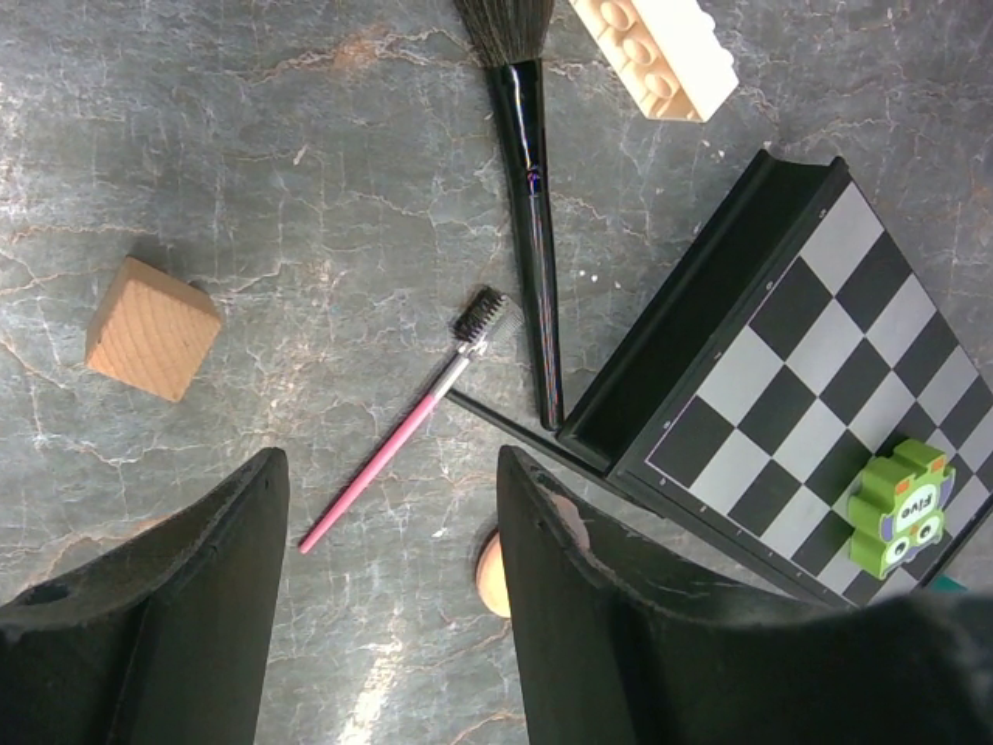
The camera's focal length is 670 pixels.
> If we keep only the pixel columns to the left of the green toy block @ 906,481's center, is the wooden cube @ 152,329's center kept?
Yes
> If an editor dragged the two together until they overlapped, respecting occlusion by depth, which of the wooden cube @ 152,329 or the green toy block @ 906,481 would get covered?
The green toy block
> After rotating the image 180 degrees, is the wooden cube @ 152,329 on the left or right of the green toy block @ 906,481?
Right
